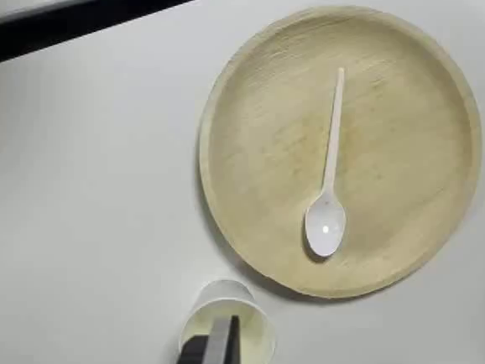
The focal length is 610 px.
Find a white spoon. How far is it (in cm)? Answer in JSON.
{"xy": [324, 218], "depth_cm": 55.0}
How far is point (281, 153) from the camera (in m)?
0.532
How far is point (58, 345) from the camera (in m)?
0.557
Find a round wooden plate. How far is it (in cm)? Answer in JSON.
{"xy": [409, 119], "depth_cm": 53.7}
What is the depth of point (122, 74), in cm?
49.7
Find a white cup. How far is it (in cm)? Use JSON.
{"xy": [226, 299], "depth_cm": 52.8}
